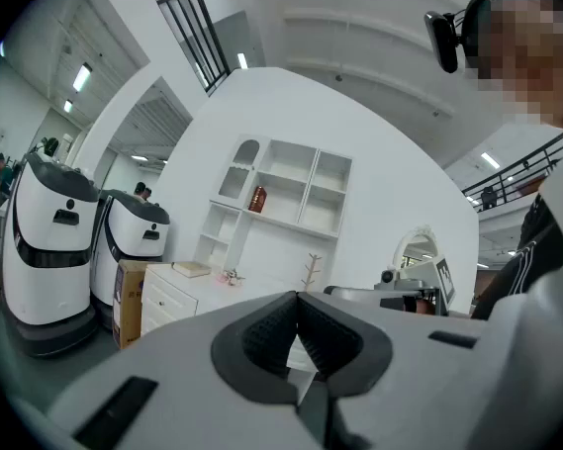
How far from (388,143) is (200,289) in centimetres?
209.0

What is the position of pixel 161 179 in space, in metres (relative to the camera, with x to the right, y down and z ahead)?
(-1.491, -0.549, 1.549)

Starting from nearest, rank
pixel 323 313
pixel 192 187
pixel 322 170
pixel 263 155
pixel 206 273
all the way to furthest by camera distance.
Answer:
pixel 323 313 < pixel 206 273 < pixel 263 155 < pixel 322 170 < pixel 192 187

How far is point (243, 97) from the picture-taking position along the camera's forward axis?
64.29 inches

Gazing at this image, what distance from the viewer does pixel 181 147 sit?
1.60m

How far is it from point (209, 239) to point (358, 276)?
1.27 metres

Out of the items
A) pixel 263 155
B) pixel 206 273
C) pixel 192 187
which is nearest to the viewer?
pixel 206 273

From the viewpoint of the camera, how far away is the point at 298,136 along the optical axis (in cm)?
139.5

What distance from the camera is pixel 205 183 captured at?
4.678 feet

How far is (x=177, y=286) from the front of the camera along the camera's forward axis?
0.63 metres

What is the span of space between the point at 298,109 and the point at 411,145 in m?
1.41

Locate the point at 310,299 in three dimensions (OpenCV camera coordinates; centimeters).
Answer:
(1.9, 5.2, 9.6)

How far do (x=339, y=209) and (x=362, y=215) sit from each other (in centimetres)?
29.9

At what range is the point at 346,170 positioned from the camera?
3.645 ft

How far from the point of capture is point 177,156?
1579 millimetres

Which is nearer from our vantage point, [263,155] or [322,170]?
[263,155]

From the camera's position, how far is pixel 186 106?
1.47 m

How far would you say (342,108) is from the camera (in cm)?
142.1

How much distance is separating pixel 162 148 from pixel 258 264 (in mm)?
4418

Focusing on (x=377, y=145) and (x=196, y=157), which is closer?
(x=377, y=145)

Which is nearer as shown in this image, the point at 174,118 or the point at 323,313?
the point at 323,313

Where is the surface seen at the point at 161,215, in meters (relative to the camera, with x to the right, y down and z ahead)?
(-1.007, -0.076, 1.081)

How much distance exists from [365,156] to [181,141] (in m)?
2.23
